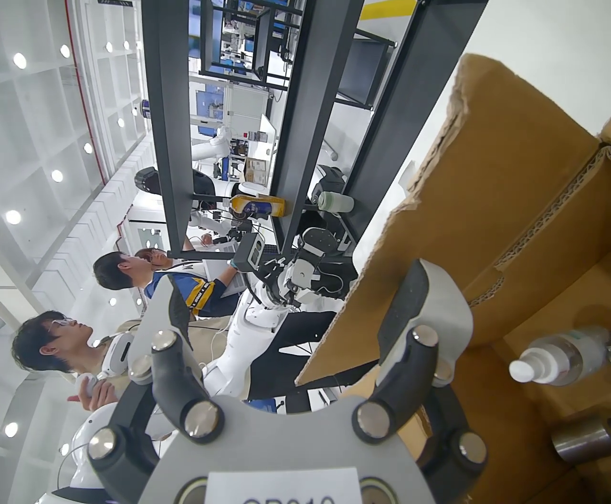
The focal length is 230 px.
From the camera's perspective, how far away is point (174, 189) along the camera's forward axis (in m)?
0.560

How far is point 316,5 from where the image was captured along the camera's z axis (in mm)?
556

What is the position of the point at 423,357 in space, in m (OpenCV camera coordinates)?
(0.037, 0.032, 0.069)

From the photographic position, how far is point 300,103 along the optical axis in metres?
0.666

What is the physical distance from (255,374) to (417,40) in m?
1.292

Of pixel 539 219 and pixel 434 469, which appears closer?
pixel 434 469

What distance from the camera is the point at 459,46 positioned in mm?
534

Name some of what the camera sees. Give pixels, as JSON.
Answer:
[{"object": "spray bottle", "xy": [557, 358]}, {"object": "metal can", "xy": [583, 439]}]

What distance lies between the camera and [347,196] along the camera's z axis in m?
0.984

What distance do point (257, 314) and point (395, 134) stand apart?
0.730 metres

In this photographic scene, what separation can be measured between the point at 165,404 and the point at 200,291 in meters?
1.078

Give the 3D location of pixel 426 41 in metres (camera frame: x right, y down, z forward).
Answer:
(0.382, -0.631, 0.632)

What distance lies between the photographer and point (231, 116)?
366.8cm

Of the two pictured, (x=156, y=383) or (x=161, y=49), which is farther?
(x=161, y=49)

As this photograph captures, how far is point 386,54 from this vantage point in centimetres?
131.8

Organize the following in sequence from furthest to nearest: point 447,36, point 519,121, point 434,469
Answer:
point 447,36 > point 519,121 > point 434,469

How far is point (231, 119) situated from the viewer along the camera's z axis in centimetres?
369.4

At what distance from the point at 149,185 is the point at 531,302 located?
1789 millimetres
